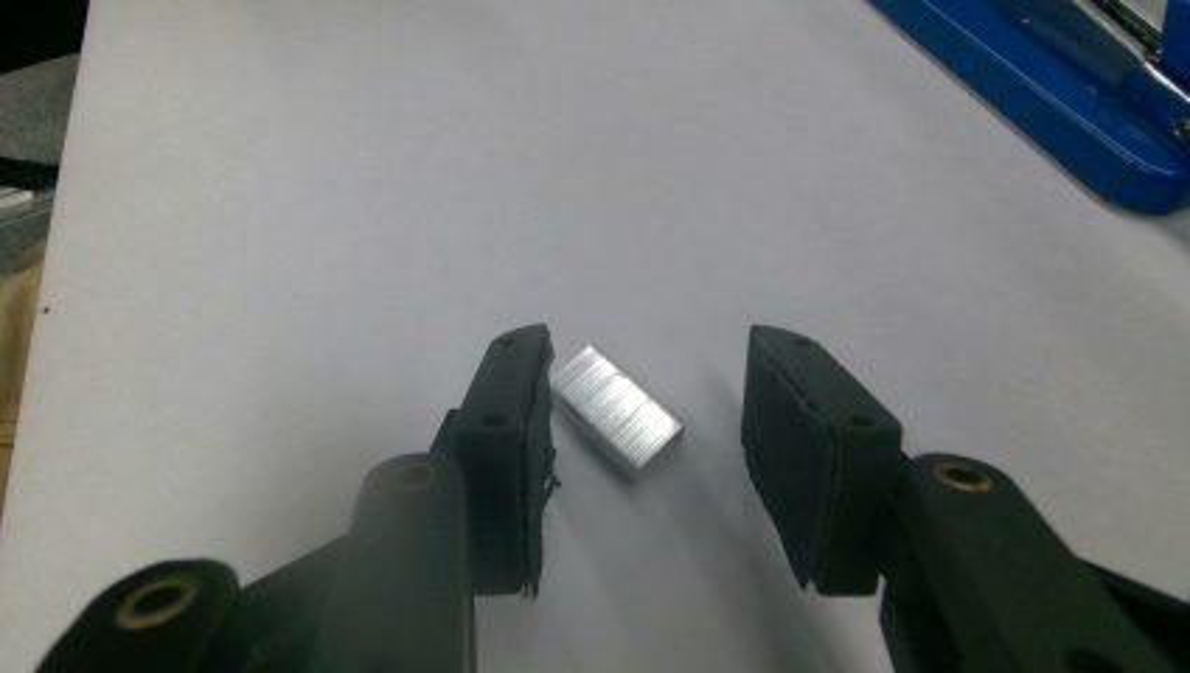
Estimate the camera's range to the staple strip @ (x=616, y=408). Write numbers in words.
Eleven centimetres
